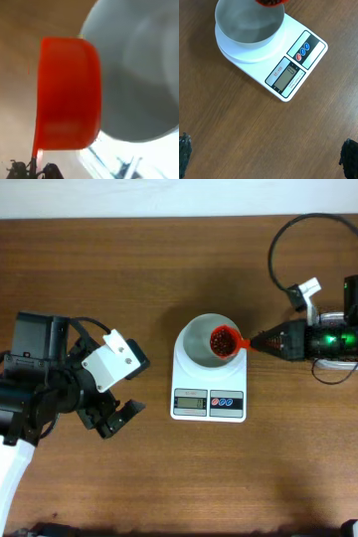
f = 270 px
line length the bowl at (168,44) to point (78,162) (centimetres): 19
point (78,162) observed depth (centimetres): 35
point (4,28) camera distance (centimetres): 60
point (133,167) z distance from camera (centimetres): 26
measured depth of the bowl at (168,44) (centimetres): 22
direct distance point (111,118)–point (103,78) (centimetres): 4
